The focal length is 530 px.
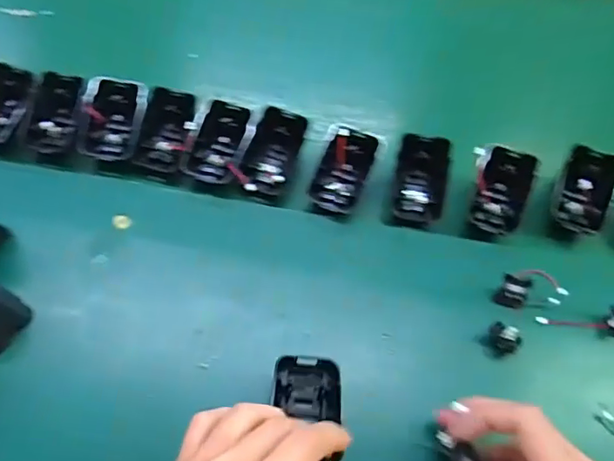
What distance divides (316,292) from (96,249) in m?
0.174

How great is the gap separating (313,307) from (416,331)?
77 millimetres

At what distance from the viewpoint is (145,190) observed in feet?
1.431

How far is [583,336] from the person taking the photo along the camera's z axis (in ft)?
1.332

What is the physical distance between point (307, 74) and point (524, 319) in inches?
17.34

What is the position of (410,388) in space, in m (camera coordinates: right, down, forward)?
(0.071, 0.111, 0.371)

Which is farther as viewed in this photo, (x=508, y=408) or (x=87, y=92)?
(x=87, y=92)

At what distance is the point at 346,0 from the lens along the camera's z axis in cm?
67.9

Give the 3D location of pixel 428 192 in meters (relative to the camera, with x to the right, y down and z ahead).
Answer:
(0.100, -0.031, 0.454)

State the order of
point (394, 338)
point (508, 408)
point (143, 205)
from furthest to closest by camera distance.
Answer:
1. point (143, 205)
2. point (394, 338)
3. point (508, 408)

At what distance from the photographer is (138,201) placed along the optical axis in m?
0.427

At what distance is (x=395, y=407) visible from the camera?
36.5 centimetres

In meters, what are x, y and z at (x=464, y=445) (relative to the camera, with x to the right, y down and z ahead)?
(0.096, 0.134, 0.330)

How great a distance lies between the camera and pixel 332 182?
44.5 centimetres

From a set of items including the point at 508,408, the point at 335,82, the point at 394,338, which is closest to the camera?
the point at 508,408

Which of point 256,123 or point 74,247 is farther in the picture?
point 256,123

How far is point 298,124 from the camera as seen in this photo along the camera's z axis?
0.443m

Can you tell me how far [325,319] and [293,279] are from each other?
0.129ft

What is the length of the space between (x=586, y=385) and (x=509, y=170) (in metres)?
0.175

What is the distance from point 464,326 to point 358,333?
0.080 m

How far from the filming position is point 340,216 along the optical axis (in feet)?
1.445

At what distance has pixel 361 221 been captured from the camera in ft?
1.458
